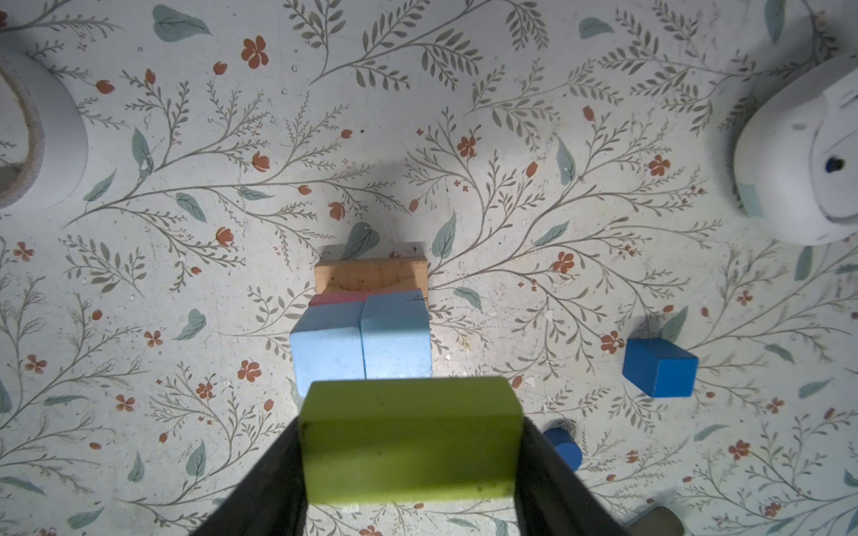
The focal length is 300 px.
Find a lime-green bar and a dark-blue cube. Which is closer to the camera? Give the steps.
Lime-green bar: pixel (397, 440), depth ≈ 8.1 cm
Dark-blue cube: pixel (659, 367), depth ≈ 21.0 cm
Comparison: 8.1 < 21.0
Closer to the camera: lime-green bar
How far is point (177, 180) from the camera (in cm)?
19.5
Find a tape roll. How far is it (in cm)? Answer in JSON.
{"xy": [58, 125], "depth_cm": 17.1}
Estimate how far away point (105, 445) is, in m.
0.23
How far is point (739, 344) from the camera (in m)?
0.24
